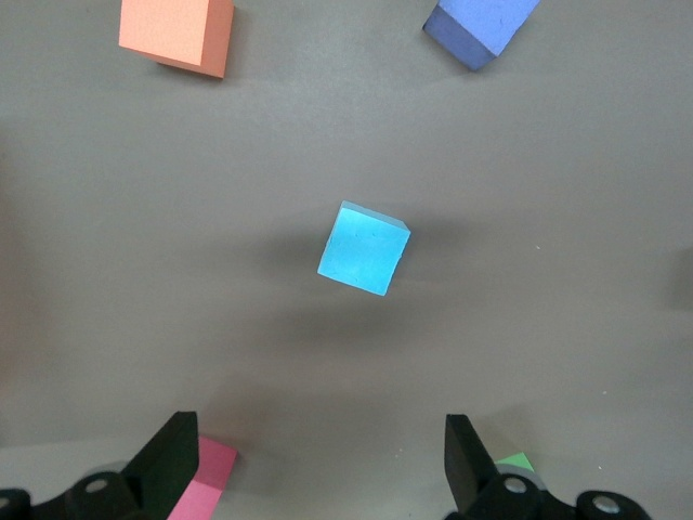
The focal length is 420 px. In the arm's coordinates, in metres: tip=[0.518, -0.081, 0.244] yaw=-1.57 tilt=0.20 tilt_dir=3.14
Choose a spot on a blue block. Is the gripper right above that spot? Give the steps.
Blue block: pixel (366, 243)
Going straight down, the gripper lands at: (337, 273)
Error right in the picture ≈ 0.025 m
Error up in the picture ≈ 0.025 m
Picture right, in the arm's axes = (cos(yaw), sin(yaw)) = (cos(-1.57), sin(-1.57)) = (0.001, -1.000)
Picture up, in the arm's axes = (-sin(yaw), cos(yaw)) = (1.000, 0.001)
Move = error right × picture right + error up × picture up = 0.025 × (0.001, -1.000) + 0.025 × (1.000, 0.001) = (0.025, -0.025) m
New position = tip + move = (0.518, -0.081) + (0.025, -0.025) = (0.543, -0.106) m
Length of the move = √(0.025² + (-0.025)²) = 0.035 m
Lined up (within 0.02 m)? 0.035 ≥ 0.02, so no
